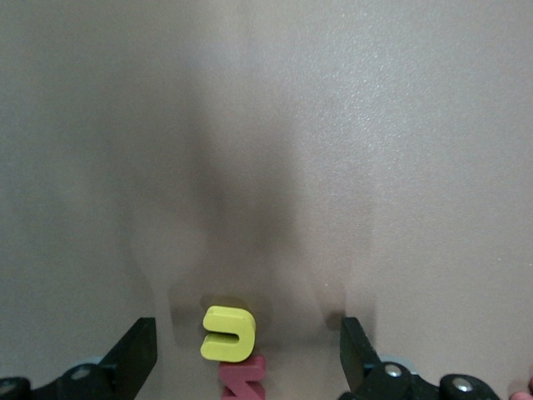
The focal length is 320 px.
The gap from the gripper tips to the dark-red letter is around 2.4 cm.
